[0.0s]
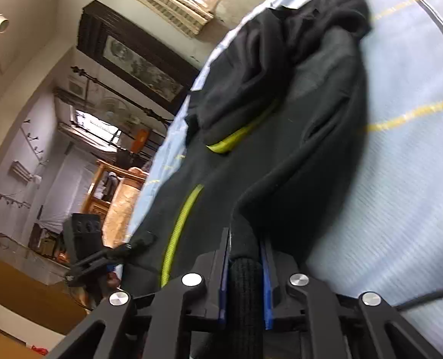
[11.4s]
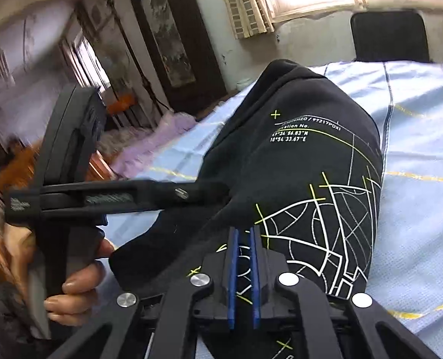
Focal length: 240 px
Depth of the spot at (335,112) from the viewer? 0.171 meters.
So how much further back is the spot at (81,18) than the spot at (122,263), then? 2.100 meters.
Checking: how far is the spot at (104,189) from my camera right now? 0.133 meters.
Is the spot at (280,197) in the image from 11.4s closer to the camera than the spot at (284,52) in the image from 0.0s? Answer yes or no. Yes.
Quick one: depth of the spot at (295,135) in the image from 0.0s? 0.184 meters.
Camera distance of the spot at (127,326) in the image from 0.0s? 0.060 meters.
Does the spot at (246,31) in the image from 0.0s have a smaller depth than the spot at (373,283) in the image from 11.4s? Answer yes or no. No.
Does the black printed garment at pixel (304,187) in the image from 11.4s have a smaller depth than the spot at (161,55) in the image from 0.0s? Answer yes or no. Yes.
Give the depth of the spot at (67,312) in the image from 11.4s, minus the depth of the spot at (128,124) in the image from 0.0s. -2.886 meters.
